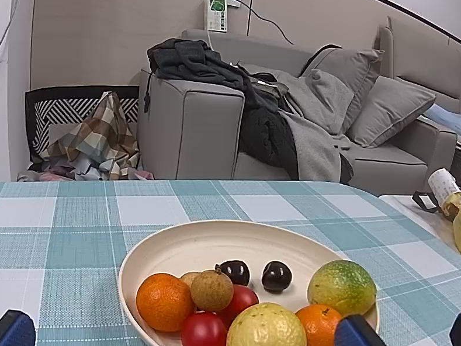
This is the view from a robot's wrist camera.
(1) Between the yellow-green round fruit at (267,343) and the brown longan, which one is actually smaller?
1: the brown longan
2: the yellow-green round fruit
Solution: 1
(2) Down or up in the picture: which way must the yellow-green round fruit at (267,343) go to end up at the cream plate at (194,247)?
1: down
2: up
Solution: 2
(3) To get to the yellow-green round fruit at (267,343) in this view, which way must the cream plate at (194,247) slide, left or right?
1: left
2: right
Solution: 2
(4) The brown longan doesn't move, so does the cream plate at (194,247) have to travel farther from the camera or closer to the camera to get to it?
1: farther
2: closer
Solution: 2
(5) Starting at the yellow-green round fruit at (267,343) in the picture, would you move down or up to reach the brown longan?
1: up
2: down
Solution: 1
